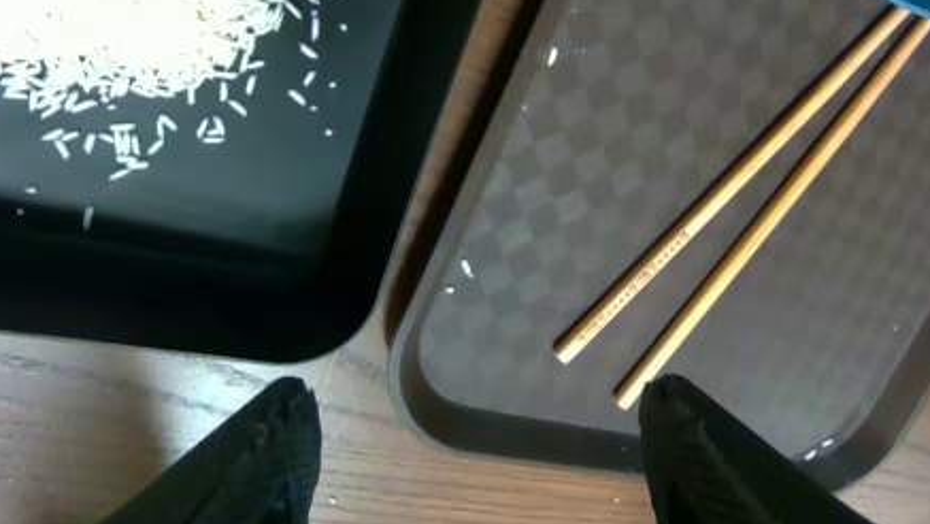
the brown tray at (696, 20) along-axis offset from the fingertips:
18.6 cm
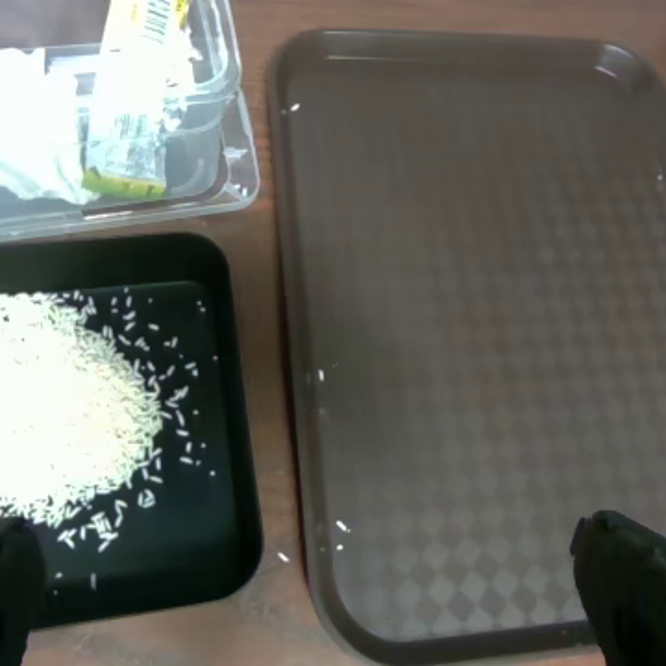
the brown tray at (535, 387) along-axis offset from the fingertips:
24.0 cm
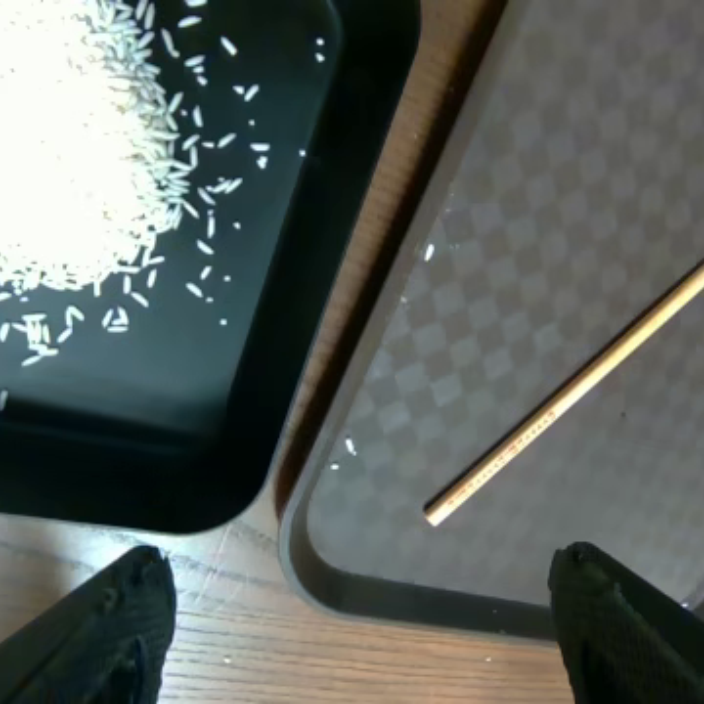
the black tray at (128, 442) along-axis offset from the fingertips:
12.2 cm
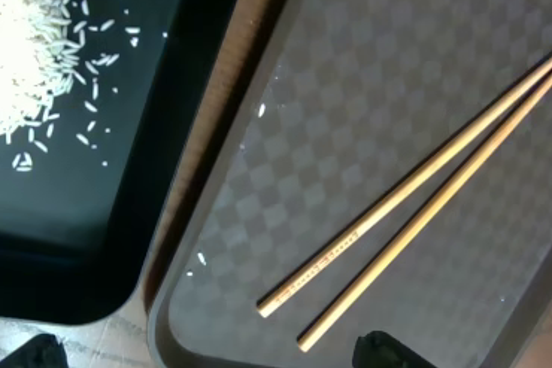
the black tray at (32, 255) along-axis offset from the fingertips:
12.2 cm
